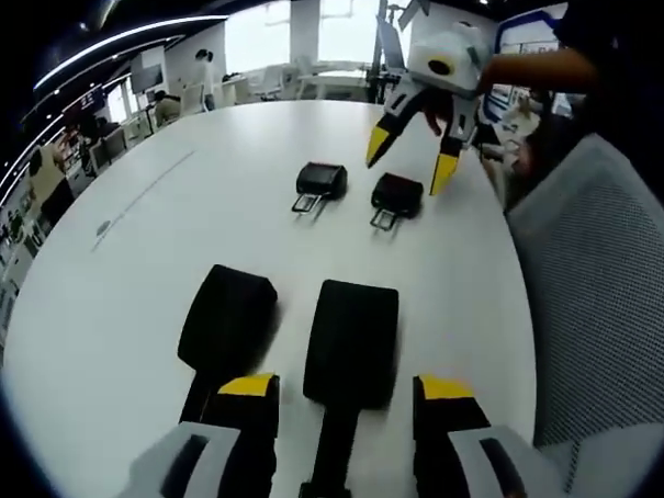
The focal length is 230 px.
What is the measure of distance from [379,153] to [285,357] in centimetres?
22.5

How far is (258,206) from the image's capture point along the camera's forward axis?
9.75 inches

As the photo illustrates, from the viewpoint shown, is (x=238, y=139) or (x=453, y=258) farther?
(x=238, y=139)

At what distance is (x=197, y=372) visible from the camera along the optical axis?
0.12 metres

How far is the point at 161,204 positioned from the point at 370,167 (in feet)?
0.95

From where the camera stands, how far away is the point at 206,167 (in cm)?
32.3

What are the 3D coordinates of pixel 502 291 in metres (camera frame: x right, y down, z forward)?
(0.161, 0.038, 0.174)

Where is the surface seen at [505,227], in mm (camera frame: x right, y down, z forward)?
(218, -31, 233)

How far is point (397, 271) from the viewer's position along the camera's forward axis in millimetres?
190

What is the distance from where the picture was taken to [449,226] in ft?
0.75

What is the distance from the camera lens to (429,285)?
7.09 inches

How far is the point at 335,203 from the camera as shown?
0.25 meters

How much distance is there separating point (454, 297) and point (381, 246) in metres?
0.08

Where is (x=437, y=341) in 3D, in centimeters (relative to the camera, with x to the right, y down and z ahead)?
(7.8, 6.8, 14.8)

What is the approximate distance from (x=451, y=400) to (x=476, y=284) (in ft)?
0.46

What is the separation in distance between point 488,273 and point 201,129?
2.203ft

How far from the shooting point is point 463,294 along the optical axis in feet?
0.57

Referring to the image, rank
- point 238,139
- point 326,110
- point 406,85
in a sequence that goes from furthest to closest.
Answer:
1. point 326,110
2. point 238,139
3. point 406,85

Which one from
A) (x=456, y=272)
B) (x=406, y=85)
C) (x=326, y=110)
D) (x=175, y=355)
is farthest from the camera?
(x=326, y=110)

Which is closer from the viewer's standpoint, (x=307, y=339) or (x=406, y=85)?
(x=307, y=339)

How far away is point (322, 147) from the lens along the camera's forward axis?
1.140 feet

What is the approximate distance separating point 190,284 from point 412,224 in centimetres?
22.4

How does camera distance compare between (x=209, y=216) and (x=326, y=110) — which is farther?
(x=326, y=110)
